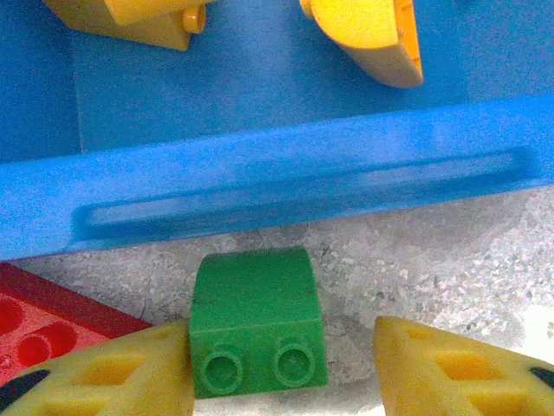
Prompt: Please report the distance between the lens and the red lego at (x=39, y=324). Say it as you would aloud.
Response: Nine centimetres

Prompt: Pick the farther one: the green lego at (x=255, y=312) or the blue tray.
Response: The green lego

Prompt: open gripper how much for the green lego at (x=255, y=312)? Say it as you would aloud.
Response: Three centimetres

